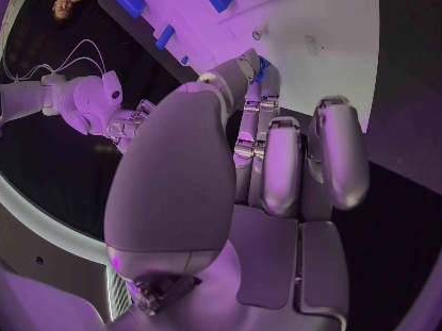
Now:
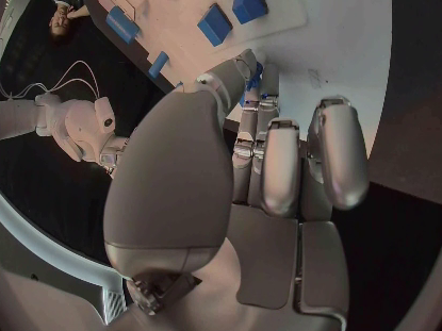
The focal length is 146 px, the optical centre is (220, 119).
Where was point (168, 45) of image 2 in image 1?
[175, 17]
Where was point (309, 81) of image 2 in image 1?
[306, 48]
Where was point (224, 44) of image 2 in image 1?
[228, 11]
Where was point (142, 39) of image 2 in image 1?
[148, 15]
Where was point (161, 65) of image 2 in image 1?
[167, 38]
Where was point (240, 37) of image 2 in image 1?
[242, 6]
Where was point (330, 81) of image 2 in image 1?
[326, 48]
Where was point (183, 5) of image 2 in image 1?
out of view
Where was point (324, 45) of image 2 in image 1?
[318, 11]
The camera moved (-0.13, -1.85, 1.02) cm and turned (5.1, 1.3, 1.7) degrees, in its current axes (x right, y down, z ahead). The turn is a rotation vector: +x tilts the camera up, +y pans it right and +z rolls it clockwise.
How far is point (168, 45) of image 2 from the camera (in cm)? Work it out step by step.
In image 1: (175, 17)
Lens distortion: too large to triangulate
Depth ~ 20.3 cm
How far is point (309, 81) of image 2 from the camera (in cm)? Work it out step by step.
In image 1: (306, 48)
Lens distortion: too large to triangulate
Depth ~ 11.5 cm
